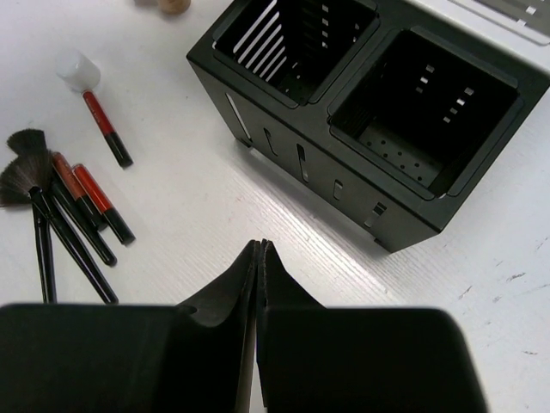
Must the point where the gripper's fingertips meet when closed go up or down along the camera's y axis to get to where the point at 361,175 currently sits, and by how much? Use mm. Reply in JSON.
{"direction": "up", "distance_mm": 36}

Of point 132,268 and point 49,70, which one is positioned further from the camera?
point 49,70

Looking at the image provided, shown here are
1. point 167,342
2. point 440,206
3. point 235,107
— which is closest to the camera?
point 167,342

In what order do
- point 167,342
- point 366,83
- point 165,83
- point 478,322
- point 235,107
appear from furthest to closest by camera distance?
point 165,83 > point 478,322 > point 235,107 > point 366,83 > point 167,342

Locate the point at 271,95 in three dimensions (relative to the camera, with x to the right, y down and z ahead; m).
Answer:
(-0.002, -0.069, 0.200)

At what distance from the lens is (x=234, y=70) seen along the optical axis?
20.7 cm

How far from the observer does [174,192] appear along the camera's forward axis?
33.6cm

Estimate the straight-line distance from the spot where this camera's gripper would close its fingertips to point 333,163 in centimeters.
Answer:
7.5

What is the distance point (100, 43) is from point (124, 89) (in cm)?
7.3

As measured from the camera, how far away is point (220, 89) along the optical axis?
0.23 m

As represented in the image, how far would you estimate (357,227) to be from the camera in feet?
0.99

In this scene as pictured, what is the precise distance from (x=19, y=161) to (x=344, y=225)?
331 millimetres

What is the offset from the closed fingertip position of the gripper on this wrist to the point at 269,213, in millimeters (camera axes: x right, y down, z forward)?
(1, -14, 168)

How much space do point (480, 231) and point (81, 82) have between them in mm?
427

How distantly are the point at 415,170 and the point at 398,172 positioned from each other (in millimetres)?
120

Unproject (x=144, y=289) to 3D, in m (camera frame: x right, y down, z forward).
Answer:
(-0.125, 0.074, 0.320)

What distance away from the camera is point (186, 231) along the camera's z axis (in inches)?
12.83

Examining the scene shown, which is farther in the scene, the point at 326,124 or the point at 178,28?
the point at 178,28

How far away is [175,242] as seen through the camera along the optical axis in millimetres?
325

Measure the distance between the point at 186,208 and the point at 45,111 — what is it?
0.21 metres

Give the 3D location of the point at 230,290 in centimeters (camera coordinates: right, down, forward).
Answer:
(-1.2, 2.1, 9.0)

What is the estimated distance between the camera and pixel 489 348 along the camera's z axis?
0.882 feet

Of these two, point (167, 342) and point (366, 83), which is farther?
point (366, 83)

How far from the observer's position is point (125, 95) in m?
0.37

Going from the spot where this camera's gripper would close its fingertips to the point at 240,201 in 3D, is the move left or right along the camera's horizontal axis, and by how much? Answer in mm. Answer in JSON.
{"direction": "left", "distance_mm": 27}

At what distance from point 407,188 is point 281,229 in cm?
15.3

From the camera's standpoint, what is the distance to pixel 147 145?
352 mm
